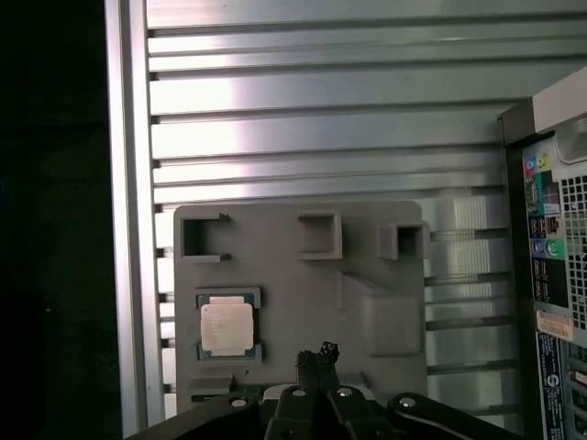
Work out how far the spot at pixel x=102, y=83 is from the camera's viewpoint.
roughly 45.4 inches

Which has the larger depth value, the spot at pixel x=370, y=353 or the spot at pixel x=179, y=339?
the spot at pixel x=179, y=339

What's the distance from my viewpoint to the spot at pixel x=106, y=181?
roughly 45.2 inches

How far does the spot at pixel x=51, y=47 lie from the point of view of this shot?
roughly 45.4 inches

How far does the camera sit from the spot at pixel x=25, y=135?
roughly 45.2 inches

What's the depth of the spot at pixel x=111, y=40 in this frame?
roughly 12.8 inches

